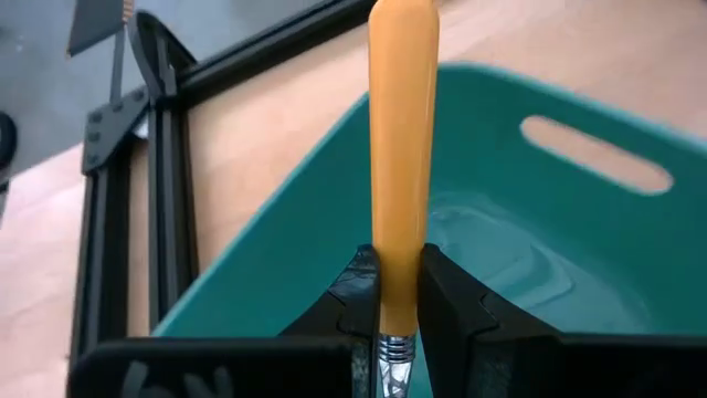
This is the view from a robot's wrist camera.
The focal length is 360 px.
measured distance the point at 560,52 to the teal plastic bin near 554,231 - 113 mm
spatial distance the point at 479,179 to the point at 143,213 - 226 mm
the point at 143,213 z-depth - 252 mm
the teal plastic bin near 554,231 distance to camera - 159 mm
